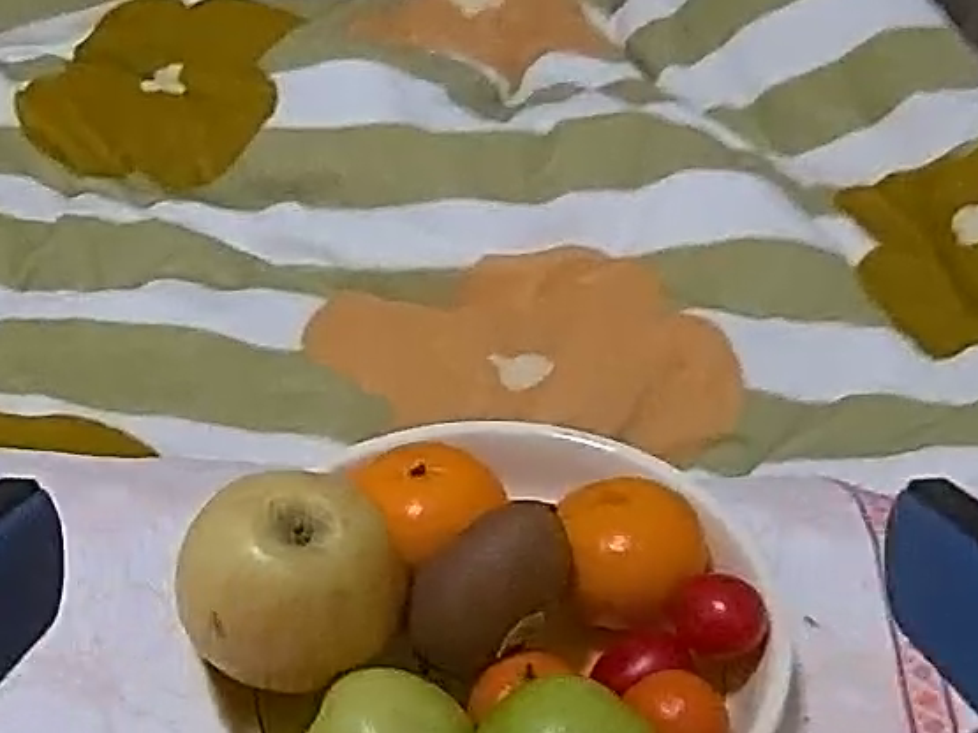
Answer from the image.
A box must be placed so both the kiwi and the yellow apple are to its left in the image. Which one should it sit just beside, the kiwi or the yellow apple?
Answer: The kiwi.
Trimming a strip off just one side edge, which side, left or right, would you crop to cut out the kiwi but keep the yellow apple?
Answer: Right.
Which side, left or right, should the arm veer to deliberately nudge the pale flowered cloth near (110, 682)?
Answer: Left.
